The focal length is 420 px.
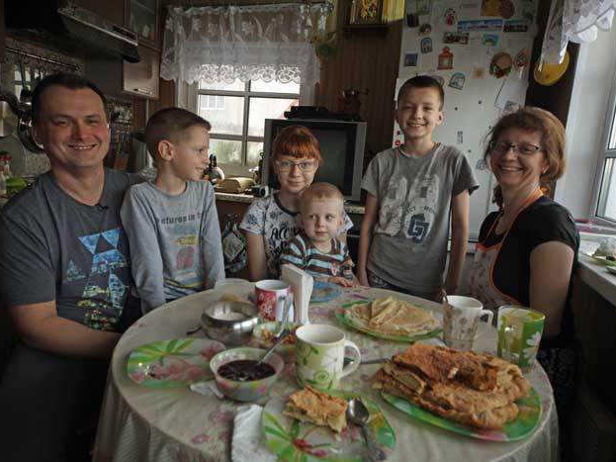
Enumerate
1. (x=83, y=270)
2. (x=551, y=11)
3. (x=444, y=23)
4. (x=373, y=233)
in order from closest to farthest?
(x=83, y=270) < (x=373, y=233) < (x=551, y=11) < (x=444, y=23)

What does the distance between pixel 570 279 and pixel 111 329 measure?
1.37 m

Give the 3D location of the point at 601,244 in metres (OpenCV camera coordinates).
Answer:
(0.97, 0.05, 1.42)

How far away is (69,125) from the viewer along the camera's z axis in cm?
120

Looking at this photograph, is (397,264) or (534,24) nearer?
(397,264)

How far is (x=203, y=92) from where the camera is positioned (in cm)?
397

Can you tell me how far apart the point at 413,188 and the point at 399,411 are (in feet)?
3.74

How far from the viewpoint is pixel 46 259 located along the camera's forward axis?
1.14 metres

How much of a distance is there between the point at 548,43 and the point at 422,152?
41.5 inches

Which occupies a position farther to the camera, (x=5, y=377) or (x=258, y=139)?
(x=258, y=139)

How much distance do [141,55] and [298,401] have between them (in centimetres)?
353

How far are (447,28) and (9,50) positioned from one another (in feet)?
9.26

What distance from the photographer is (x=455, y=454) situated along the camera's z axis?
1.98 feet

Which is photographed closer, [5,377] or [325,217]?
[5,377]

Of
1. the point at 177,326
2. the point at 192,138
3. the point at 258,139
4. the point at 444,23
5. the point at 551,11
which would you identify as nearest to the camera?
the point at 177,326

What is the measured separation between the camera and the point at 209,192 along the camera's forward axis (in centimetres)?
156

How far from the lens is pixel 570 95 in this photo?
2311 millimetres

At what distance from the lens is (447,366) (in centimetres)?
75

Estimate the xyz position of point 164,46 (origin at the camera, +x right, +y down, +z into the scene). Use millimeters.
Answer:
(-1295, -1660, 3728)

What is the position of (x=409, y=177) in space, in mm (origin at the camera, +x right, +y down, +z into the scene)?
(416, -218, 1721)

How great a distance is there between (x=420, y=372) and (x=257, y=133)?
346 cm

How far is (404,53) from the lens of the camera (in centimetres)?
277

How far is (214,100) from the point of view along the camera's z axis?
3992 millimetres
